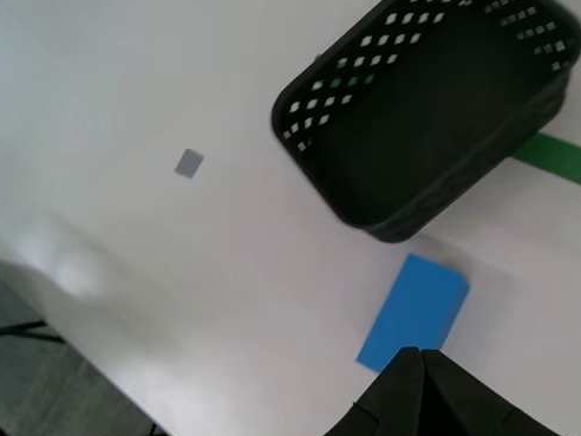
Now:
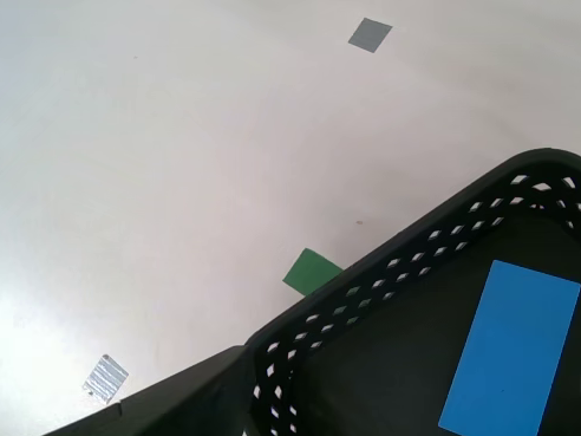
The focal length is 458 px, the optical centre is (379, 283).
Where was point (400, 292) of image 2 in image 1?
[379, 76]
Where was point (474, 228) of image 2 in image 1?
[421, 21]
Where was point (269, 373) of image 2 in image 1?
[294, 130]
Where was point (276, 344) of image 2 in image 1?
[297, 105]
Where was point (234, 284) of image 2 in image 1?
[267, 95]
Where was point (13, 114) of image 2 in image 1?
[102, 18]
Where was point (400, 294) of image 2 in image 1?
[378, 79]
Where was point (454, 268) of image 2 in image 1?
[412, 56]
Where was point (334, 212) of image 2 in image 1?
[331, 37]
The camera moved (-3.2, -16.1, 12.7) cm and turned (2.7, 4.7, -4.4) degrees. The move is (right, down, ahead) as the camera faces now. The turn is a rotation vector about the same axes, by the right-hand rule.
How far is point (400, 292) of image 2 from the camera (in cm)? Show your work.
In image 1: (379, 76)
Lens distortion: small
With the camera's turn undone = (379, 76) rotated by (-2.7, -4.7, 4.4) degrees = (357, 100)
Disparity in y = 100 - 292 = -192 px
Pixels from centre = 100 - 283 = -183 px
Depth = (focal length · move down - pixels from centre · move ahead) / disparity = (458 · (-16.1) - (-183) · 12.7) / (-192) = (-7373.8 - (-2324.1)) / (-192) = -5049.7 / (-192) = 26.3 cm
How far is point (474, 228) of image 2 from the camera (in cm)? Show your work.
In image 1: (421, 21)
Lens distortion: small
With the camera's turn undone = (421, 21) rotated by (-2.7, -4.7, 4.4) degrees = (401, 53)
Disparity in y = 53 - 228 = -175 px
Pixels from centre = 53 - 283 = -230 px
Depth = (focal length · move down - pixels from centre · move ahead) / disparity = (458 · (-16.1) - (-230) · 12.7) / (-175) = (-7373.8 - (-2921)) / (-175) = -4452.8 / (-175) = 25.4 cm
